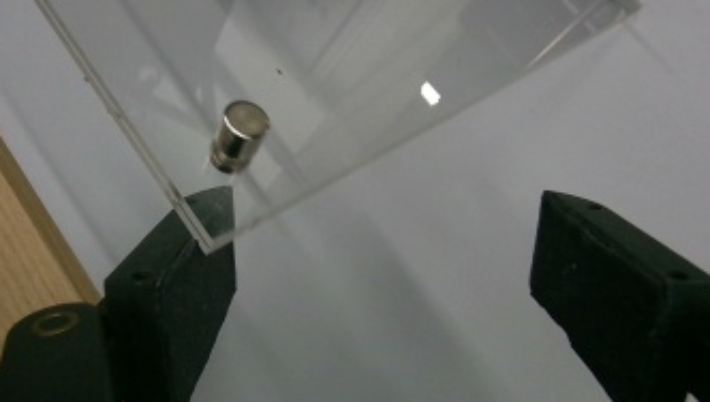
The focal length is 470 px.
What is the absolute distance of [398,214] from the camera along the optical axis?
0.14 m

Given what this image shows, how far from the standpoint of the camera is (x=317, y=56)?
158 millimetres

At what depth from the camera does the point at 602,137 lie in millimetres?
182

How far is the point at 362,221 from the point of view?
14.0cm

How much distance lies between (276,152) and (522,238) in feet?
0.28

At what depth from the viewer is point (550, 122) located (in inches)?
6.92

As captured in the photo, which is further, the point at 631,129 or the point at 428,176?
the point at 631,129

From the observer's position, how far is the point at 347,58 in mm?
161

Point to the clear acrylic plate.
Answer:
(343, 71)

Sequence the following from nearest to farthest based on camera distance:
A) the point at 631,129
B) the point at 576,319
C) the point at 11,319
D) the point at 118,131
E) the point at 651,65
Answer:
the point at 576,319 → the point at 11,319 → the point at 118,131 → the point at 631,129 → the point at 651,65

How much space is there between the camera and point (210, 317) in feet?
0.27

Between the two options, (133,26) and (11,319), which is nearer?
(11,319)

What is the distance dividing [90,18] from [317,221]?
9.7 cm

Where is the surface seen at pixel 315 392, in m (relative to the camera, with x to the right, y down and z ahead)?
(-0.011, 0.051, 0.125)

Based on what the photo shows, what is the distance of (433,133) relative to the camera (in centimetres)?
15.7

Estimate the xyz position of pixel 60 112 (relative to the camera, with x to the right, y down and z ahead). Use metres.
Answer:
(-0.090, -0.027, 0.138)

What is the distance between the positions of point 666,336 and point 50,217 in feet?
0.48

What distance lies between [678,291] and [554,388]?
0.09 m
